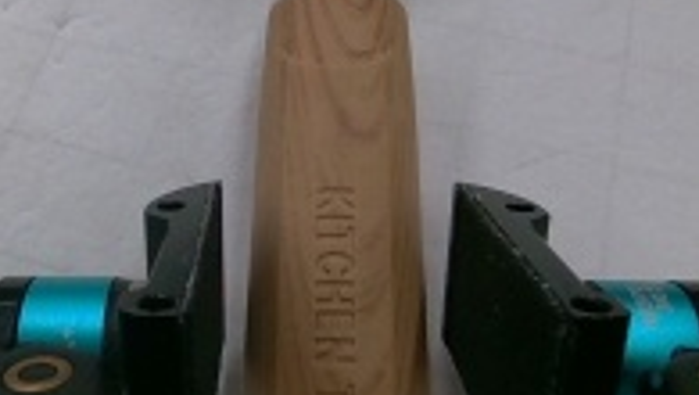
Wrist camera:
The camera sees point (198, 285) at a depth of 0.08 m.
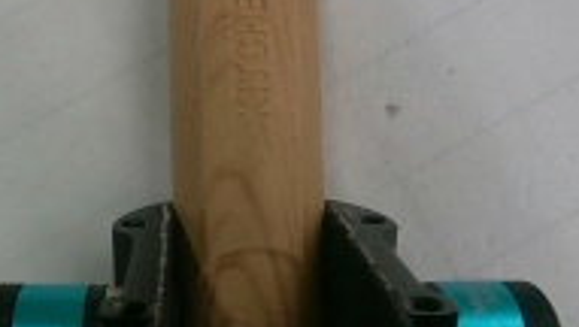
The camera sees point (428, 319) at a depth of 0.07 m.
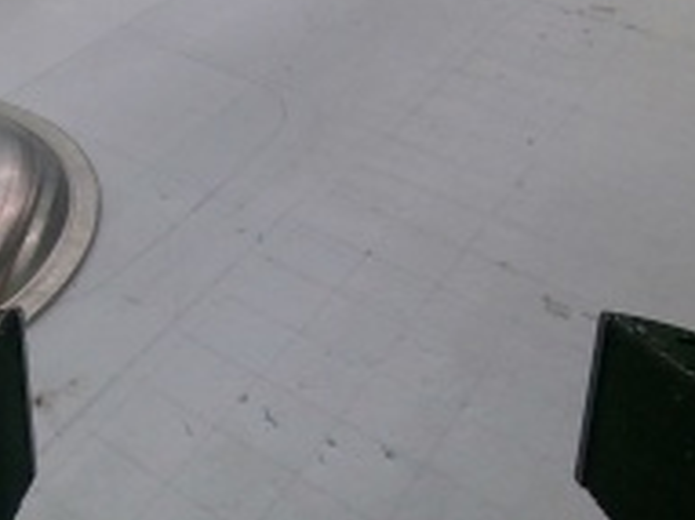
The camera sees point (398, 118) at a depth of 0.31 m.
